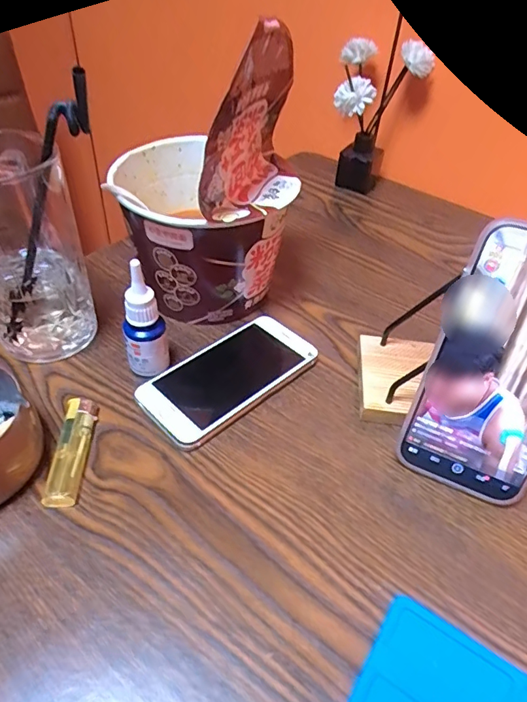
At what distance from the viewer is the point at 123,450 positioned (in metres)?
0.33

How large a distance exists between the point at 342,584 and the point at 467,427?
4.76 inches

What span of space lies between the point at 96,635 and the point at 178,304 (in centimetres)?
24.1

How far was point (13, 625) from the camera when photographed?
0.25 metres

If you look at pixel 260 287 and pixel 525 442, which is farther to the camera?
pixel 260 287

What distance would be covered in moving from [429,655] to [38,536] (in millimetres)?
221

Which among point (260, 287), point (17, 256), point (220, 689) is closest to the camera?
point (220, 689)

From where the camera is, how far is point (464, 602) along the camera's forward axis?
0.27 metres

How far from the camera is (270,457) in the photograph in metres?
0.33

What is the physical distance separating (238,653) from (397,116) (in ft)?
1.91

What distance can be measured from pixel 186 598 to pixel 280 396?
0.15m

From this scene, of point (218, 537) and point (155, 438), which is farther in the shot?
point (155, 438)

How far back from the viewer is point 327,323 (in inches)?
17.21

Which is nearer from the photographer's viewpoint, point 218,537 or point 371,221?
point 218,537

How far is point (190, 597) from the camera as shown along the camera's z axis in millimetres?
266

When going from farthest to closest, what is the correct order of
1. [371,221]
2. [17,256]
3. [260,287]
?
[371,221] > [260,287] > [17,256]

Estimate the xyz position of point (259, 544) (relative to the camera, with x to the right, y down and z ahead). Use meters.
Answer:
(-0.002, 0.114, 0.290)

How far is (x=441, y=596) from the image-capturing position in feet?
0.89

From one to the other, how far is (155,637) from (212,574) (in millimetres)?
42

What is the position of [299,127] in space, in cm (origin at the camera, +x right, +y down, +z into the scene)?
(4.8, -29.7, 65.5)

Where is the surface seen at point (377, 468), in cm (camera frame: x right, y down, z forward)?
(7.6, 7.9, 33.0)

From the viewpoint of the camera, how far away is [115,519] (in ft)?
0.96

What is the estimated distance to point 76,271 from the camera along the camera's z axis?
359 millimetres
